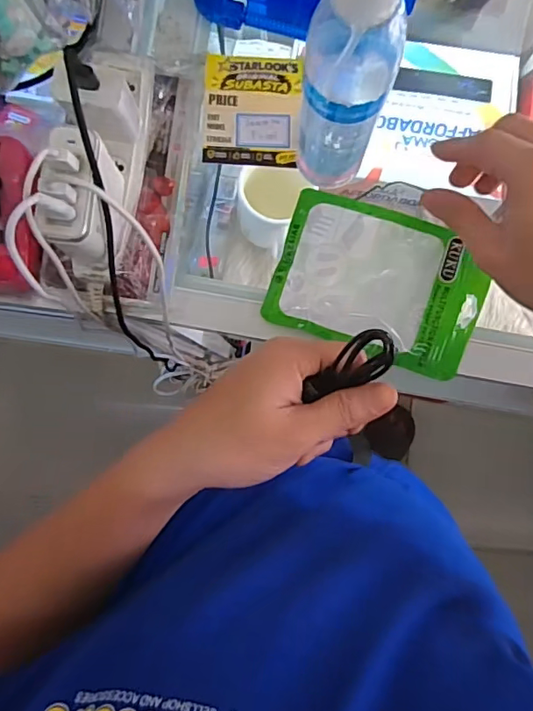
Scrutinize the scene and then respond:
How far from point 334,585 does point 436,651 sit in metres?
0.060

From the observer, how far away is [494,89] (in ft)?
1.964

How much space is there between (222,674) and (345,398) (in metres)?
0.139

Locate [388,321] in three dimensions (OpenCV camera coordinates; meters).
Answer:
(0.086, -0.024, 0.361)

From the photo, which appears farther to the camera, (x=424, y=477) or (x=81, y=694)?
(x=424, y=477)

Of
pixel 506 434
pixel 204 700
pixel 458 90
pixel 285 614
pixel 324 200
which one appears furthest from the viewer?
pixel 506 434

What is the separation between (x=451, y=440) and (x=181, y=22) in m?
1.228

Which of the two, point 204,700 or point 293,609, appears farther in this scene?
point 293,609

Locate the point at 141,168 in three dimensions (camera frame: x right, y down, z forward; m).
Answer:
(-0.086, -0.129, 0.357)

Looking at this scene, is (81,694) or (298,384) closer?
(81,694)

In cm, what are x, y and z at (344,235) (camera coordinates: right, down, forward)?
(5.5, -8.5, 36.7)

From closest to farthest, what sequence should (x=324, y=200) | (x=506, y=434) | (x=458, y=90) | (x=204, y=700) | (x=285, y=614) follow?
(x=204, y=700) → (x=285, y=614) → (x=324, y=200) → (x=458, y=90) → (x=506, y=434)

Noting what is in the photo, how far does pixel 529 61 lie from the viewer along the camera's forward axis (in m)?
0.597

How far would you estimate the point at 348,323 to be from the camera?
363 mm

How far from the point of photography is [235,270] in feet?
1.928

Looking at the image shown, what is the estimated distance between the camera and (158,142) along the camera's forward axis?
1.214ft

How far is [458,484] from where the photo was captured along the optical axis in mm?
1370

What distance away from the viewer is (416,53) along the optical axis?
2.003ft

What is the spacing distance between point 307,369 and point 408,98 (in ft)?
1.477

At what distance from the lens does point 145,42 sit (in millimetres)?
400

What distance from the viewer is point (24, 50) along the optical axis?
31.3cm

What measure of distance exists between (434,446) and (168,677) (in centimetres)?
128.1

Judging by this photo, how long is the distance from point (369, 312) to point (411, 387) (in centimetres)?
95.9
